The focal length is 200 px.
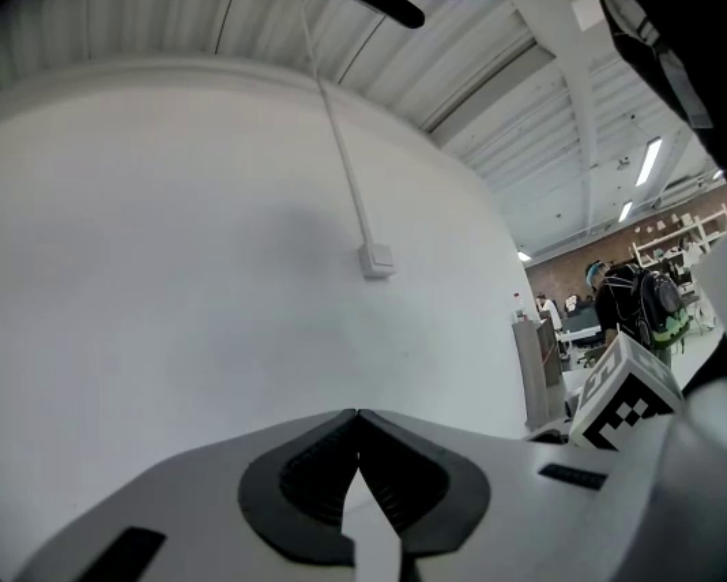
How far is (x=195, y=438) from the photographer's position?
0.737 feet

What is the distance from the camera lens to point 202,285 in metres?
0.314

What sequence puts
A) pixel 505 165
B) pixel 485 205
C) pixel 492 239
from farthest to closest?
1. pixel 505 165
2. pixel 485 205
3. pixel 492 239

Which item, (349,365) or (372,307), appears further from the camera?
(372,307)

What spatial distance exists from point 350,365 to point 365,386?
0.200ft

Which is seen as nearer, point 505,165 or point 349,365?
point 349,365

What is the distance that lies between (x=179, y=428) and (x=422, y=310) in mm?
650

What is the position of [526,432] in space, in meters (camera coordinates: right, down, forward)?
(0.983, 0.820, 0.877)

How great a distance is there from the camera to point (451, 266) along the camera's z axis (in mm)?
819

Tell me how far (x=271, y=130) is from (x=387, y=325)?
2.249ft

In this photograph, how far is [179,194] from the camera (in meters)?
0.327

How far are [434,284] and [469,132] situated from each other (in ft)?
4.438

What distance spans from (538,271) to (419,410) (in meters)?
6.666

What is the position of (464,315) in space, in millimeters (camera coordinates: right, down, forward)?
(403, 93, 767)

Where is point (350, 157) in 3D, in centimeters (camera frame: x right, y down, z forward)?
(-4.4, -48.6, 68.3)

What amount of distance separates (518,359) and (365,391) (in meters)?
1.087

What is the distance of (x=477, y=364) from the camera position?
0.721 metres

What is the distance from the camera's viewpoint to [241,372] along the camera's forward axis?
30.6cm

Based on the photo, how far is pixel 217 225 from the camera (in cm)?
36.0

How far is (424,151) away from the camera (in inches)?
45.21

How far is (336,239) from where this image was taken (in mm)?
522

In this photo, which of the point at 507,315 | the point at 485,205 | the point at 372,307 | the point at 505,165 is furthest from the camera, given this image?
the point at 505,165

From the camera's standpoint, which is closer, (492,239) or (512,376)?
(512,376)
